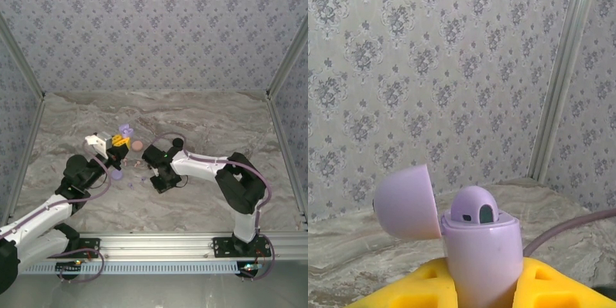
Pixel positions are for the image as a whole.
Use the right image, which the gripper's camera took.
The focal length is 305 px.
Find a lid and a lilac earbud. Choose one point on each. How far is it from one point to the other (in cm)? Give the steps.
Lid: pixel (406, 206), depth ≈ 7.5 cm
Lilac earbud: pixel (476, 207), depth ≈ 7.7 cm
Difference across the image ≈ 1.7 cm
Depth difference = 7.7 - 7.5 = 0.2 cm
Total distance = sqrt(difference across the image^2 + depth difference^2) = sqrt(1.7^2 + 0.2^2) = 1.7 cm
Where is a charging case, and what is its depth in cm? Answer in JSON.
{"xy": [483, 267], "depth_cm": 7.3}
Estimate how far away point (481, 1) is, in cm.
62.4
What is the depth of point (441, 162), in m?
0.72
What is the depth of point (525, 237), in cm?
61.1
